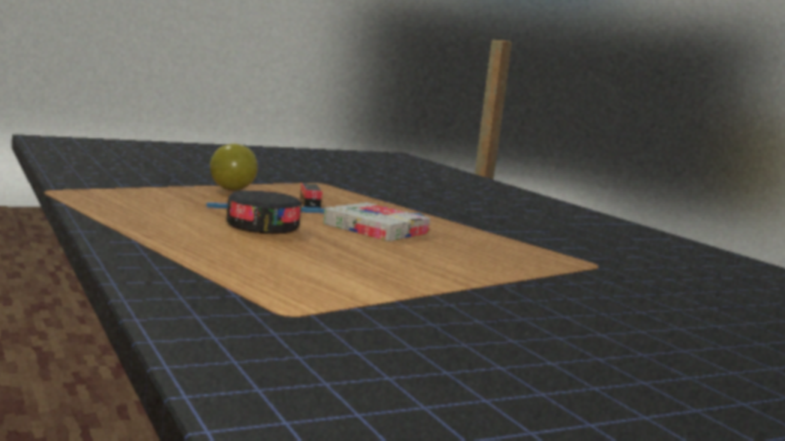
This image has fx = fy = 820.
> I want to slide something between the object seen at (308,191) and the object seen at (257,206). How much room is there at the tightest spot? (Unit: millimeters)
102
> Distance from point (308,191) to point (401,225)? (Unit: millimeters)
177
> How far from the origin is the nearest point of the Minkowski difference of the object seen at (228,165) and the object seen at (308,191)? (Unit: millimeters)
66
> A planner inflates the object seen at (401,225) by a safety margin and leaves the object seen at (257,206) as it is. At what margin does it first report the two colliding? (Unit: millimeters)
42
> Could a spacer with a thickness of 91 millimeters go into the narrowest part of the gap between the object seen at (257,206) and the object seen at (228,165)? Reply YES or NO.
YES
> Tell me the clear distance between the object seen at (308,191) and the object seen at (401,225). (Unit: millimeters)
63
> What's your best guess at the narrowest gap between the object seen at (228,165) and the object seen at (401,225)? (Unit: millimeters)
176
